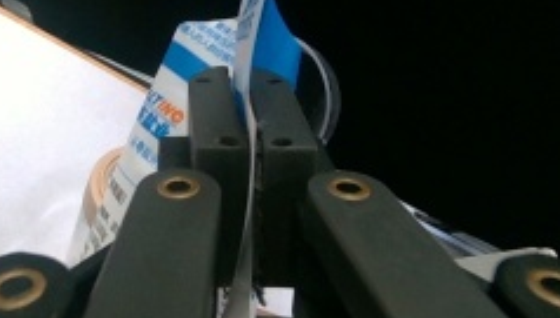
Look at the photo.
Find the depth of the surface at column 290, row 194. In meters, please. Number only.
0.089

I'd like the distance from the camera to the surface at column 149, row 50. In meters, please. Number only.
1.429

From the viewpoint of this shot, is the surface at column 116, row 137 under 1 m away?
yes

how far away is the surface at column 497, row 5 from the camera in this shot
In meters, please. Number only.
1.204

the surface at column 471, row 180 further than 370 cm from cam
no

